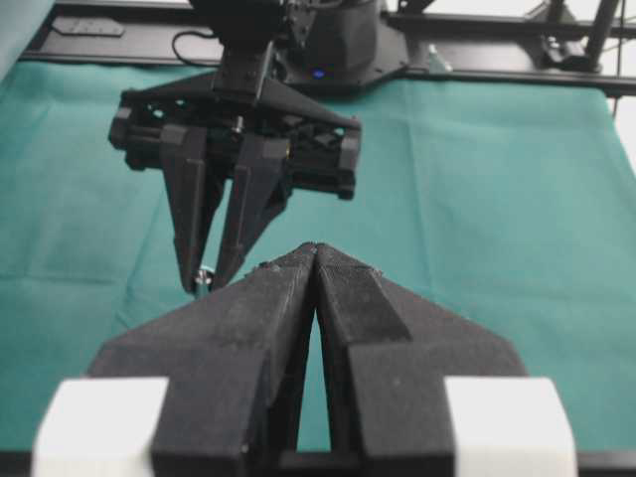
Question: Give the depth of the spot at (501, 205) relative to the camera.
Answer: About 568 mm from the camera.

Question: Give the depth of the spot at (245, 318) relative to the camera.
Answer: About 73 mm from the camera.

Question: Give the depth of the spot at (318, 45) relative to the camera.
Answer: About 711 mm from the camera.

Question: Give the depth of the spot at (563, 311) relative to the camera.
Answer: About 475 mm from the camera.

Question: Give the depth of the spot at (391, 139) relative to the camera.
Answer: About 646 mm from the camera.

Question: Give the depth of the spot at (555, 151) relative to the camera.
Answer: About 639 mm from the camera.

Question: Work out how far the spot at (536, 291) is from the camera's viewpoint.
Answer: It's about 489 mm away.

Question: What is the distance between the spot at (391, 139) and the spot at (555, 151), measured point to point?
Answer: Close to 166 mm.

